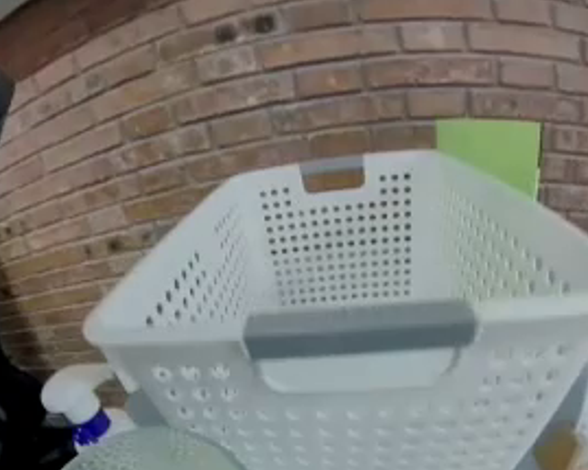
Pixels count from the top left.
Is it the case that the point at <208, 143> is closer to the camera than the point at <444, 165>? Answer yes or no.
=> No.
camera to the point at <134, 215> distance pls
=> 74.6 centimetres.
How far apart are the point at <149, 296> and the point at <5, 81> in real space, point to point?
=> 14.0 centimetres.
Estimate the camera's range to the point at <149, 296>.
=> 19.6 centimetres.
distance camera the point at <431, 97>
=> 61.7 centimetres.
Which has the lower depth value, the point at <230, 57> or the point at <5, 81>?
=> The point at <5, 81>.
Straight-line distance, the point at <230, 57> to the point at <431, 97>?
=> 36.9 centimetres.
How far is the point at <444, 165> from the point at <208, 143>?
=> 46.4 centimetres.
